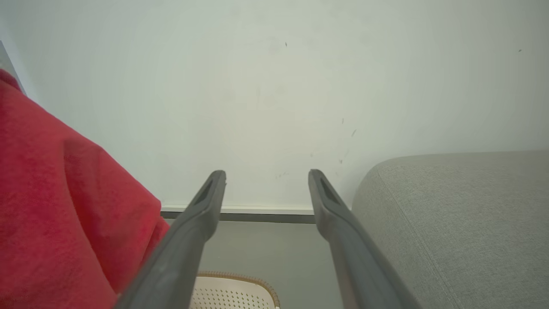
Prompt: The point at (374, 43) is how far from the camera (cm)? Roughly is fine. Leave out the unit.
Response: 48

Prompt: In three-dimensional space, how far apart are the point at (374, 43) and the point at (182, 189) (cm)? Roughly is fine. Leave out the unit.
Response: 75

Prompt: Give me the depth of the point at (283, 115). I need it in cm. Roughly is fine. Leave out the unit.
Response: 59

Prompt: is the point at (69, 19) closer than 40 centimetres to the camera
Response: No

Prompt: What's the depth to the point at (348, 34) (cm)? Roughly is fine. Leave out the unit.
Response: 48

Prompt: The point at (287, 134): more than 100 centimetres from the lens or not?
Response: No

